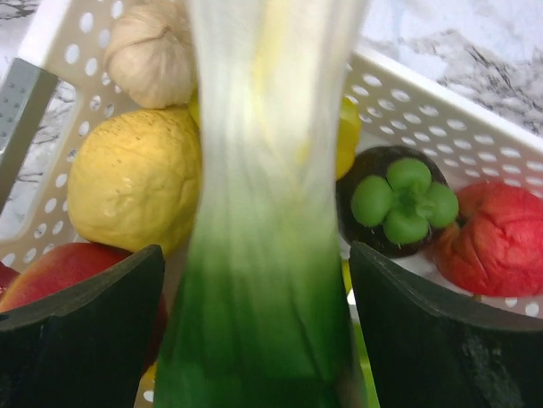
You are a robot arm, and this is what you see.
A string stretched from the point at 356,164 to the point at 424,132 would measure 4cm.
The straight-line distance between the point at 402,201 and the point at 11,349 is 16cm.
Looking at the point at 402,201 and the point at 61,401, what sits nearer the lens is the point at 61,401.
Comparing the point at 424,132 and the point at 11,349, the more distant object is the point at 424,132.
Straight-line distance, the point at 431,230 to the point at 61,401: 16cm.
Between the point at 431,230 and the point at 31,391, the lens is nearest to the point at 31,391.
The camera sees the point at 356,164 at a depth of 19cm.
